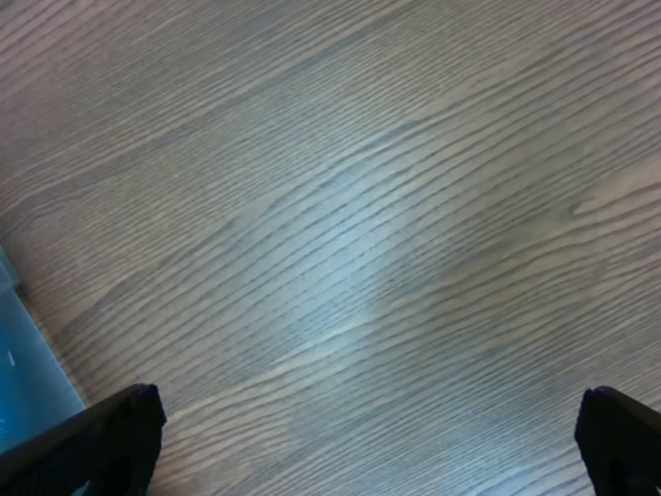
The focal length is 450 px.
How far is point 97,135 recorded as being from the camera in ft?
1.289

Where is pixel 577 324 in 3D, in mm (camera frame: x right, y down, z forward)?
(195, 60, 336)

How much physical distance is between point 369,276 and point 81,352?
25.5cm

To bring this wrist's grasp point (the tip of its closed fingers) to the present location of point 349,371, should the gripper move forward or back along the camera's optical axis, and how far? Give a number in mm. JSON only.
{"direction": "forward", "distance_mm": 270}

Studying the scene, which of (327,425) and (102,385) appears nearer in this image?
(327,425)

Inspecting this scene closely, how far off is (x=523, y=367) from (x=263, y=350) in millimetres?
211

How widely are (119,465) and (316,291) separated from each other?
11.16 inches

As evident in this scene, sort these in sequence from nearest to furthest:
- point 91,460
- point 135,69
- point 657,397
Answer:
point 91,460 < point 657,397 < point 135,69

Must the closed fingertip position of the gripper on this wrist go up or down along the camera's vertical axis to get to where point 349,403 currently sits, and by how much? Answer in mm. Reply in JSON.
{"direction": "down", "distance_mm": 92}

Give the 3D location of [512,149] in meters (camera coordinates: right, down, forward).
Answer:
(0.144, -0.078, 0.341)

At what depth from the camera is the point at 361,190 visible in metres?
0.360

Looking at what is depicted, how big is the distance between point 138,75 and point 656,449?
422mm

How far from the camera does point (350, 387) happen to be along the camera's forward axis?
1.196 feet

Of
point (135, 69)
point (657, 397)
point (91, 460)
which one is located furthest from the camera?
point (135, 69)

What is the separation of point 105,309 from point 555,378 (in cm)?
37.6

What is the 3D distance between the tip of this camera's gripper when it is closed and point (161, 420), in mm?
45

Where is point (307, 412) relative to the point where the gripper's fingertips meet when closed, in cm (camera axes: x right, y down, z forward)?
(-2.6, 10.1, 27.6)

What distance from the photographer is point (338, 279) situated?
36.4 centimetres

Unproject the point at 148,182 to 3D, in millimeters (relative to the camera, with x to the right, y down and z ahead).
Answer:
(-151, -55, 387)

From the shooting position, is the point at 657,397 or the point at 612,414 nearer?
the point at 612,414

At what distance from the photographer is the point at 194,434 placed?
1.265ft

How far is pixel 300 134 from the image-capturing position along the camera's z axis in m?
0.366

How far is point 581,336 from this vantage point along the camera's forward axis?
1.101 ft

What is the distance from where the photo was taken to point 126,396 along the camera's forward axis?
0.287 ft

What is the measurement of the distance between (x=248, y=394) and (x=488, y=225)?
24.0 centimetres

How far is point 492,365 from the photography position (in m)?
0.347
